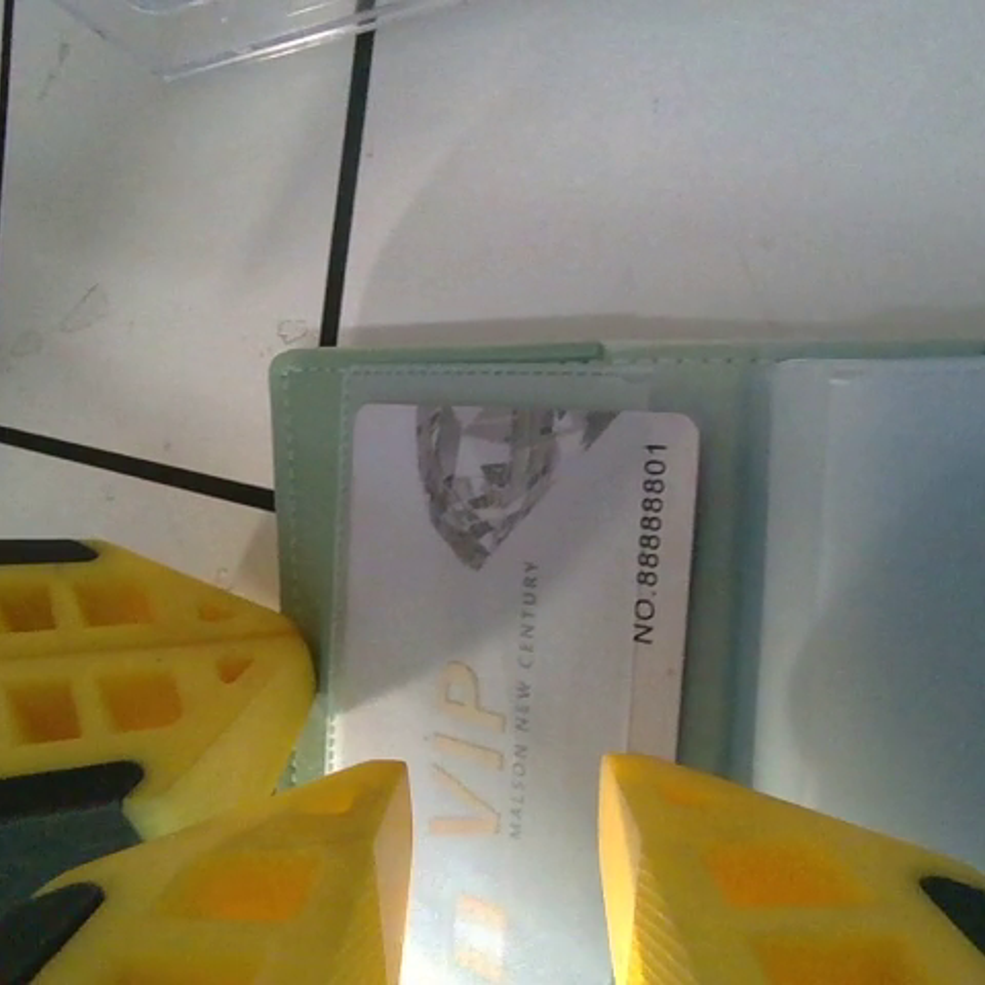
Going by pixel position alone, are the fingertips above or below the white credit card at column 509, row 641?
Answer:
below
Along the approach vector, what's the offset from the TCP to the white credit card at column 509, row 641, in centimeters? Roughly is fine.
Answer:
2 cm
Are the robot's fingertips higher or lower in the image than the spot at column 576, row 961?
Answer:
higher
